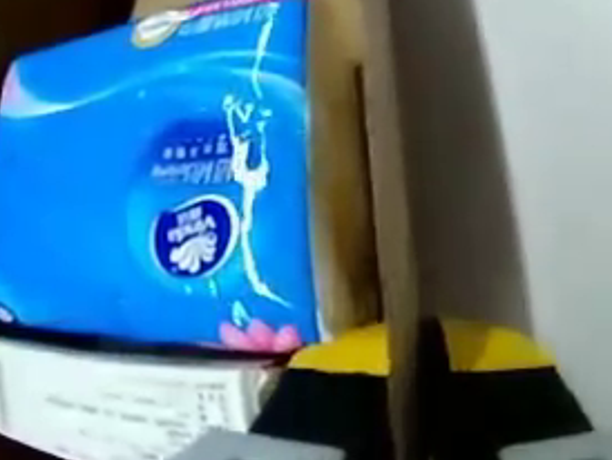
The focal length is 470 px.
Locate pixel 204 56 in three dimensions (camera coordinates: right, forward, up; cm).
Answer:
(-2.8, 11.4, 4.3)

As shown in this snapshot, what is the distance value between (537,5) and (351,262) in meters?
0.12

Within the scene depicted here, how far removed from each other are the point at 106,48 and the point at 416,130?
0.354 feet

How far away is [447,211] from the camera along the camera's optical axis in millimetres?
149

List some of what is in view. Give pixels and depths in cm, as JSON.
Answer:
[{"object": "white printed label", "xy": [99, 400], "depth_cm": 9.9}, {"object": "blue tissue pack", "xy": [157, 175], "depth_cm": 11.1}]

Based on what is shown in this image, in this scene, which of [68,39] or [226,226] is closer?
[226,226]

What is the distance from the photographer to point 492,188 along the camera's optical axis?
0.14 m

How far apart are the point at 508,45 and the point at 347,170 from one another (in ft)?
0.28

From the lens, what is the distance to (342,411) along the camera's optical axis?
0.08m

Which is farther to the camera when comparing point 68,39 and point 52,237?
point 68,39

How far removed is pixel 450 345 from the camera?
0.10m

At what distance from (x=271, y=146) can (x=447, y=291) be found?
0.08 meters

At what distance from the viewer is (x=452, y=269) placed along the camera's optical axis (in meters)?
0.15

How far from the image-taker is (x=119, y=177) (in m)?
0.12

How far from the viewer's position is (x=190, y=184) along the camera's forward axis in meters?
0.11

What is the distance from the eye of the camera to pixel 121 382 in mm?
98

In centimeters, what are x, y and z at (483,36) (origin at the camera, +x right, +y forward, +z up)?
(6.5, 15.5, 7.1)

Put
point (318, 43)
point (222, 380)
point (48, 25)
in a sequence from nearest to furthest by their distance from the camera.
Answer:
1. point (222, 380)
2. point (318, 43)
3. point (48, 25)
